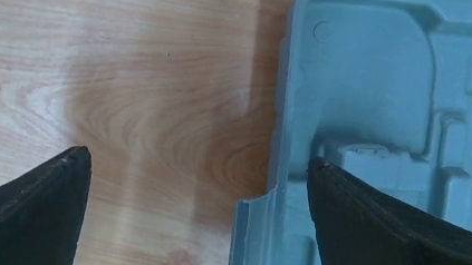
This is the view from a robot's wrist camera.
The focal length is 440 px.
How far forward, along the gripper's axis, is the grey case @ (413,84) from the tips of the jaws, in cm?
4.6 centimeters.
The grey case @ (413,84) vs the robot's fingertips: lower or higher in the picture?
Higher.
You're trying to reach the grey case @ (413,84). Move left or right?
Right.
